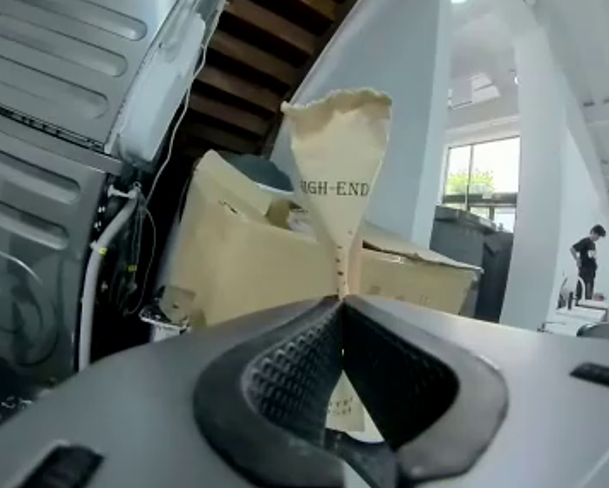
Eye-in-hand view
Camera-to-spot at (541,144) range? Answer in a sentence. That's 38.9 inches.
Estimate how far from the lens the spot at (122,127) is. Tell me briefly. About 18.1 inches.
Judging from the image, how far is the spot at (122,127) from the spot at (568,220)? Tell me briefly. Approximately 72.0 inches.
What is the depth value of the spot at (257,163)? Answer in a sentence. It's roughly 48.1 inches from the lens.
